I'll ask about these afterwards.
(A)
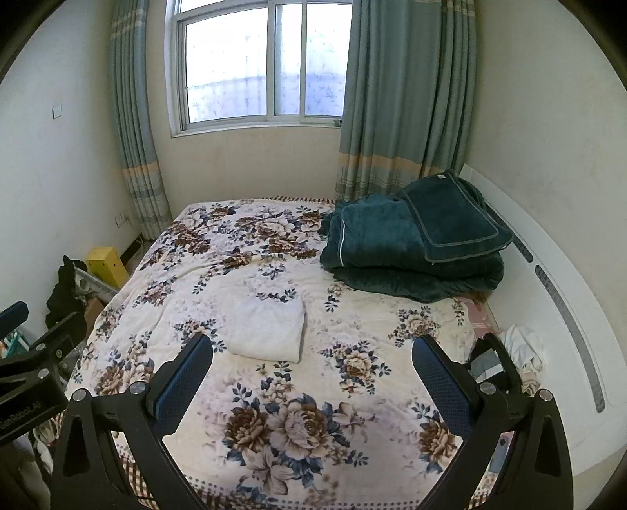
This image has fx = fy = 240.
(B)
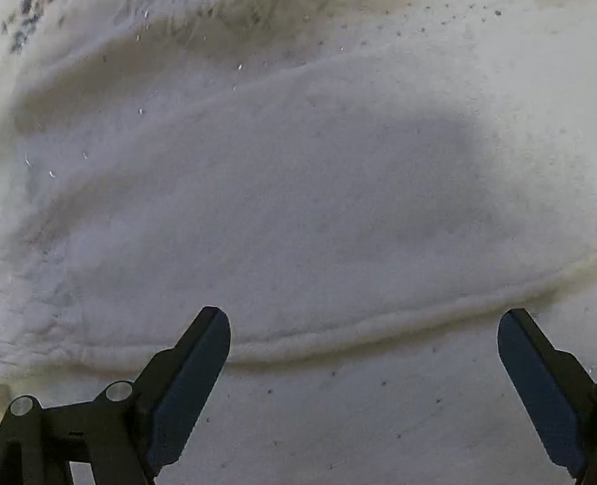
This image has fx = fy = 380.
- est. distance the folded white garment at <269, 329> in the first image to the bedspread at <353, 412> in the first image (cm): 39
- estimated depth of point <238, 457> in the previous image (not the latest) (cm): 49
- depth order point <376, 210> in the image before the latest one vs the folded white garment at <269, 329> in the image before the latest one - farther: point <376, 210> in the image before the latest one
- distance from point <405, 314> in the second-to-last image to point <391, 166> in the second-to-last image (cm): 107
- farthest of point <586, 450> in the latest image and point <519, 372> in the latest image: point <519, 372> in the latest image
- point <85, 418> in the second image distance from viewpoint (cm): 7
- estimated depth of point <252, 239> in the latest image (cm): 14
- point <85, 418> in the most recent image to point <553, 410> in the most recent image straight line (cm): 10
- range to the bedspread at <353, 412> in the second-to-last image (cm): 62
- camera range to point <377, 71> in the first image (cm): 107
